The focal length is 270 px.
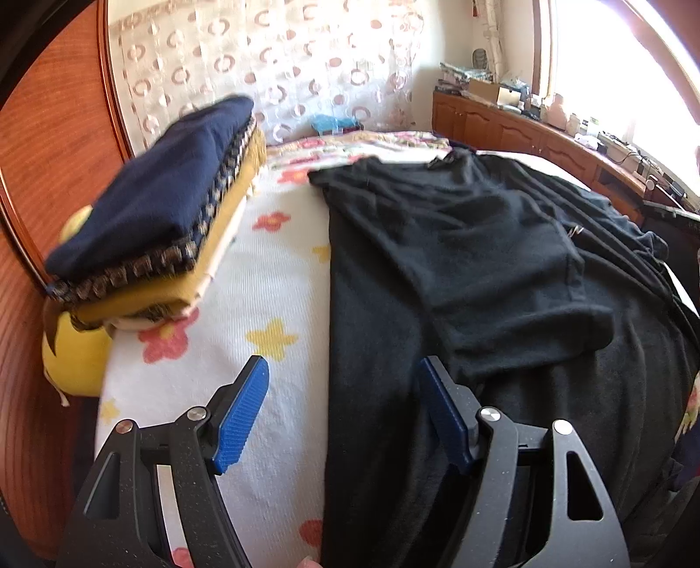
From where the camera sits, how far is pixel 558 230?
0.580 ft

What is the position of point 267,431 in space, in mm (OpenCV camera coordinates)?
(-37, 65, 113)

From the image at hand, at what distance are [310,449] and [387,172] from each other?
27.6 centimetres

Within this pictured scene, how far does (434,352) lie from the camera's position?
0.130 metres

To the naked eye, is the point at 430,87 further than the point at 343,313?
Yes

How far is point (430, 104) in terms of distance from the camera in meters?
1.676

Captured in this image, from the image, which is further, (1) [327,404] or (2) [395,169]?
(2) [395,169]

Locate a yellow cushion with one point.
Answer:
[75,350]

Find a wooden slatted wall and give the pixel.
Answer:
(40, 144)

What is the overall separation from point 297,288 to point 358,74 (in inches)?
78.28

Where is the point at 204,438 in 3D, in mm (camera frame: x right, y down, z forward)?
(-43, 43, 65)

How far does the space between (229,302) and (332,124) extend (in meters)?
1.813

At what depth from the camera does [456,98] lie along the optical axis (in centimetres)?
141.6

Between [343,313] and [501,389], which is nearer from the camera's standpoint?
[501,389]

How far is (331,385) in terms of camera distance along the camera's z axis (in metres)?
0.124

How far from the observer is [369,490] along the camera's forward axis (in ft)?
0.289

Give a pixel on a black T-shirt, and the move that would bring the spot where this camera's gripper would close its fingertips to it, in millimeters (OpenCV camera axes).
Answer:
(460, 262), offset (79, -56, 43)

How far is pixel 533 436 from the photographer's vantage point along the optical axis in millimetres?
61

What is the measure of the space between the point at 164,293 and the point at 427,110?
7.471 feet

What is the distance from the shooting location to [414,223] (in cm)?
19.0
